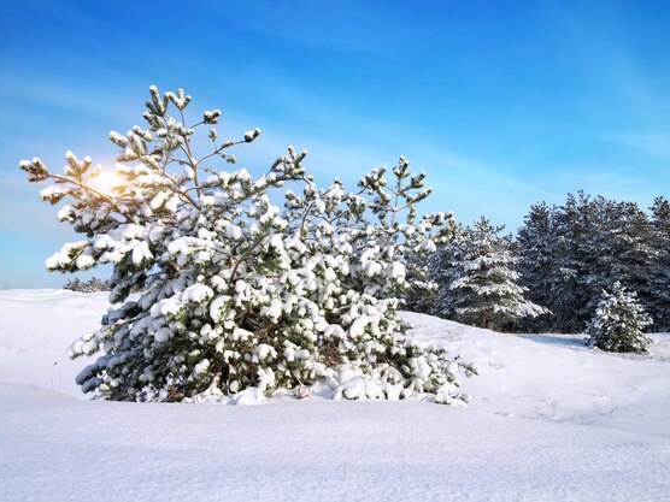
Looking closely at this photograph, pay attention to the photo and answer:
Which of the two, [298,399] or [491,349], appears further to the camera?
[491,349]

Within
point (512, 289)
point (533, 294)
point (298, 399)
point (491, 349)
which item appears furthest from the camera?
point (533, 294)

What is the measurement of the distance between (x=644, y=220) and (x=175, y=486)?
40284mm

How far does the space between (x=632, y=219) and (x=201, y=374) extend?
37918 millimetres

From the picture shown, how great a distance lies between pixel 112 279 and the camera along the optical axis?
17.1 feet

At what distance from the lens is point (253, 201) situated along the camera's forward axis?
5298 mm

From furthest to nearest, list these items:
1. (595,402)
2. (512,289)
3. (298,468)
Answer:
(512,289)
(595,402)
(298,468)

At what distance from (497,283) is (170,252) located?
2621 centimetres

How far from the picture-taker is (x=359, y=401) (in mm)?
4161

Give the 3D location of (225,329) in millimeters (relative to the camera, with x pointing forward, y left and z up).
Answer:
(4579, 1046, -751)

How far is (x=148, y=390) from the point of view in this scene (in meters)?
5.14

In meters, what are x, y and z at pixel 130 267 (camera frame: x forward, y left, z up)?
(4.81, 2.06, -0.17)

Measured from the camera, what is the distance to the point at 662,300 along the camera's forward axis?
1334 inches

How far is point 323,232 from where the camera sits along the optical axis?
5.67 m

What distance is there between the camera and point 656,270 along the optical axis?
32.9 meters

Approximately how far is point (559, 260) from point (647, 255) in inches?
220

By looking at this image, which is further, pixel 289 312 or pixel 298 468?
pixel 289 312

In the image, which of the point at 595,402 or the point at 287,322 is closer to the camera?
the point at 287,322

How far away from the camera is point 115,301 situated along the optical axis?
5.19 meters

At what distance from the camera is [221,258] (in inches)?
189

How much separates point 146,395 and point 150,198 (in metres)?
2.12

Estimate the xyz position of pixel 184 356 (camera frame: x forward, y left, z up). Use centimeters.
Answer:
(468, 147, -104)

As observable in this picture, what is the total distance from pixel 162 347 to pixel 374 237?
9.58 feet
